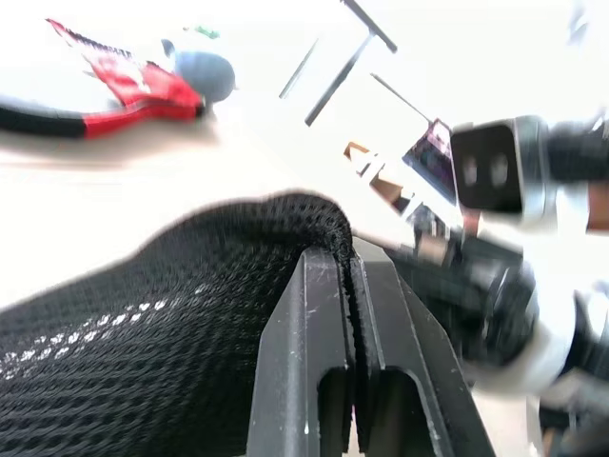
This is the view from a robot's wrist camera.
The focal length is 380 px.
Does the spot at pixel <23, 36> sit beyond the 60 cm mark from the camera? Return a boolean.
false
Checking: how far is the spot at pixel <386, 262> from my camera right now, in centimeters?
7.5 cm
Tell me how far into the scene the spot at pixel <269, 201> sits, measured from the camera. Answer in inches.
3.9 in
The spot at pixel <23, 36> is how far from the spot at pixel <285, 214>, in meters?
0.312 m
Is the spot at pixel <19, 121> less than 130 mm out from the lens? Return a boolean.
false
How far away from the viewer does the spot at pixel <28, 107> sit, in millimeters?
230 mm
